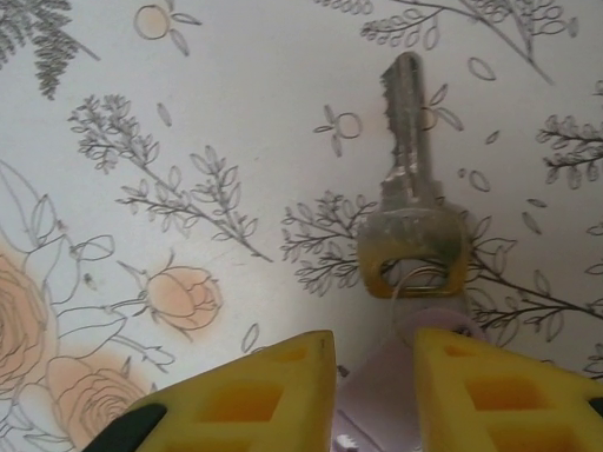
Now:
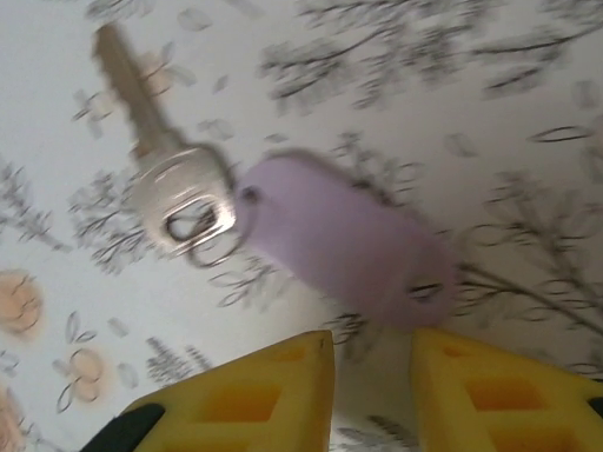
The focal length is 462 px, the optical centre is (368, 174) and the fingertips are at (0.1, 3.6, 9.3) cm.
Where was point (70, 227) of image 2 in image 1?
[277, 238]
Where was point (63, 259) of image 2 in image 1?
[260, 268]
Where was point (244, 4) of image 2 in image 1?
[537, 68]
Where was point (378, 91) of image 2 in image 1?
out of view
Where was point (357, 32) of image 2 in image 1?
out of view
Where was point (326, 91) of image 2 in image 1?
[602, 171]
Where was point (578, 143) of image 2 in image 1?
out of view
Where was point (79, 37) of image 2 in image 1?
[345, 51]
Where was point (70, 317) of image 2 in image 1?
[250, 328]
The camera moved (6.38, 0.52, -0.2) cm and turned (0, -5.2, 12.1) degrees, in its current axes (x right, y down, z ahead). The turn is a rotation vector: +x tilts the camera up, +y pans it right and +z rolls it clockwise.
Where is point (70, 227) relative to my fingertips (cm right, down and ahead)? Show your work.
In image 1: (277, 238)
Lens distortion: small
With the camera's turn undone = (277, 238) rotated by (0, 5.2, -12.1) degrees = (335, 250)
Shift in x = 335 − 70 = 265 px
Pixels from centre = 335 − 368 = -33 px
Depth = (focal length × move right − pixels from centre × move ahead) ÷ shift = (462 × 6.38 − (-33) × (-0.2)) ÷ 265 = (2947.56 − 6.6) ÷ 265 = 2940.96 ÷ 265 = 11.1 cm
Right of the camera = (x − centre x) × depth ÷ focal length = (70 − 368) × 11.1 ÷ 462 = -7.2 cm
Down from the camera = (y − centre y) × depth ÷ focal length = (227 − 174) × 11.1 ÷ 462 = 1.3 cm
From the fingertips = (right, down, depth) − fingertips = (-7.2, 1.3, 11.1) − (0.1, 3.6, 9.3) = (-7.3, -2.3, 1.8) cm
If I closed now, would that point be between the fingertips? no
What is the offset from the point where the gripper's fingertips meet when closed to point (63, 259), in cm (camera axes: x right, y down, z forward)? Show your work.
In image 1: (260, 268)
Lens distortion: small
With the camera's turn undone = (260, 268) rotated by (0, 5.2, -12.1) degrees = (325, 282)
Shift in x = 325 − 63 = 262 px
Pixels from centre = 325 − 368 = -43 px
Depth = (focal length × move right − pixels from centre × move ahead) ÷ shift = (462 × 6.38 − (-43) × (-0.2)) ÷ 262 = (2947.56 − 8.6) ÷ 262 = 2938.96 ÷ 262 = 11.2 cm
Right of the camera = (x − centre x) × depth ÷ focal length = (63 − 368) × 11.2 ÷ 462 = -7.4 cm
Down from the camera = (y − centre y) × depth ÷ focal length = (259 − 174) × 11.2 ÷ 462 = 2.1 cm
From the fingertips = (right, down, depth) − fingertips = (-7.4, 2.1, 11.2) − (0.1, 3.6, 9.3) = (-7.5, -1.5, 1.9) cm
If I closed now, would that point be between the fingertips? no
